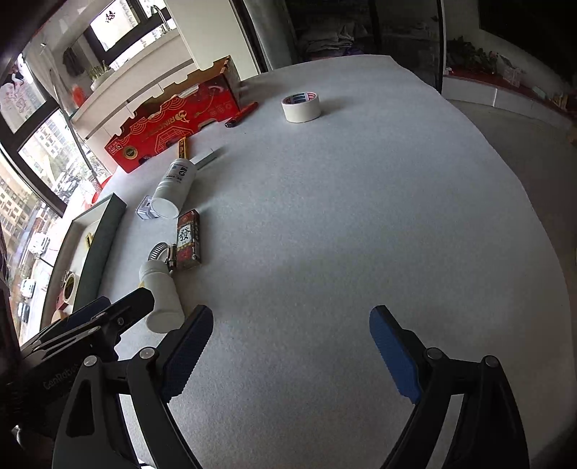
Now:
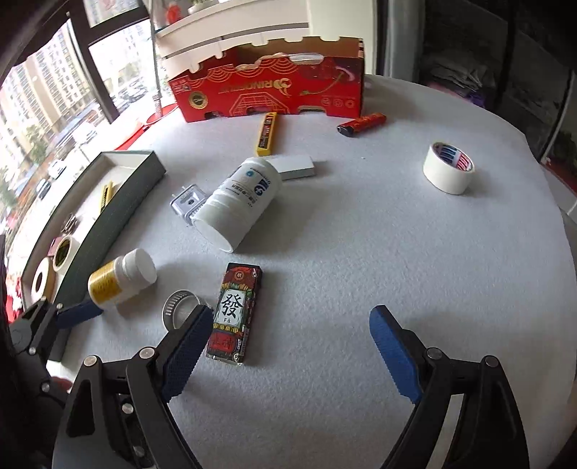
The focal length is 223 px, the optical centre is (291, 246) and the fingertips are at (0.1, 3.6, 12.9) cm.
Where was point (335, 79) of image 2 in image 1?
[211, 96]
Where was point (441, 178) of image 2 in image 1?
[295, 115]
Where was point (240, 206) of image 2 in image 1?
[174, 184]
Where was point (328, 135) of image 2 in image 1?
[220, 133]
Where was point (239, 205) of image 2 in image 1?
[173, 183]
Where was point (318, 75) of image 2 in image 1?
[200, 98]
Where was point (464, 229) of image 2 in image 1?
[323, 134]
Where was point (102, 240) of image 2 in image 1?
[97, 263]
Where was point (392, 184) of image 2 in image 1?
[265, 136]
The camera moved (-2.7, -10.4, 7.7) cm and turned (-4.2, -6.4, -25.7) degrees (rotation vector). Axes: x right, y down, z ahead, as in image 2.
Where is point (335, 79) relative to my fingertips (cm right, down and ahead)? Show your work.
In image 1: (211, 96)
Lens distortion: too large to triangulate
Depth by eye ≈ 20.8 cm
Right of the camera ≈ 5.3 cm
Down from the camera ≈ -20.0 cm
From the fingertips = (right, down, depth) − fingertips = (5.3, -20.0, 20.8) − (0.1, 3.6, 12.9) = (5.2, -23.6, 7.9) cm
Between the fingers? no
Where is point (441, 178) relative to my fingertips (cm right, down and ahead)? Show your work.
In image 1: (295, 115)
Lens distortion: too large to triangulate
Depth by eye ≈ 16.8 cm
Right of the camera ≈ 14.2 cm
Down from the camera ≈ -6.4 cm
From the fingertips = (right, down, depth) − fingertips = (14.2, -6.4, 16.8) − (0.1, 3.6, 12.9) = (14.1, -10.0, 3.9) cm
Between the fingers? no
